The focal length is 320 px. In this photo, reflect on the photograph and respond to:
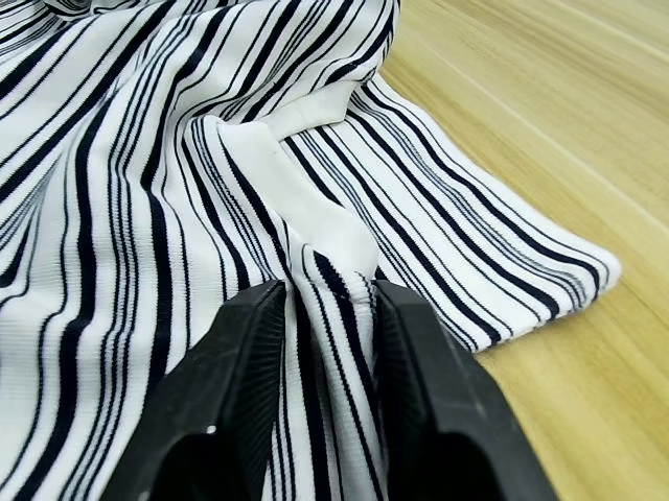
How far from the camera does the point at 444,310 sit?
4.06 inches

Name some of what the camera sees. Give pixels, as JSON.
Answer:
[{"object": "white collar band", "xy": [303, 208]}]

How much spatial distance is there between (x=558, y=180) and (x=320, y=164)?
0.109 m

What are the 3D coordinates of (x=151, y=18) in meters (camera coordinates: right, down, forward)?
(-0.082, -0.113, 0.142)

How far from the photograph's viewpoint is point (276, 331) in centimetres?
8.1

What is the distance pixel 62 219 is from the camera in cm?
9.3

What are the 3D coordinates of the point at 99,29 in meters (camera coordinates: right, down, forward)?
(-0.103, -0.106, 0.138)

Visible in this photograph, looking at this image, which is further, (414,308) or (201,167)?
(201,167)

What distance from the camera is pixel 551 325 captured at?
103mm

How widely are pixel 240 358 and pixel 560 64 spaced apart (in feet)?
0.947

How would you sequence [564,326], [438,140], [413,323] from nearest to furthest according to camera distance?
[413,323] < [564,326] < [438,140]

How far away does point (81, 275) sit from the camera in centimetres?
8.8

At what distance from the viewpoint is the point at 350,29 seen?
152 mm

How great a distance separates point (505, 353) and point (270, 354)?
71 millimetres

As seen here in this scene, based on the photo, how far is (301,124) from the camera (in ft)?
0.518

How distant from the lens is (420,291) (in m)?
0.110

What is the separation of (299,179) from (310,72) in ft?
0.222

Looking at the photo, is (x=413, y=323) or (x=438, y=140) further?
(x=438, y=140)
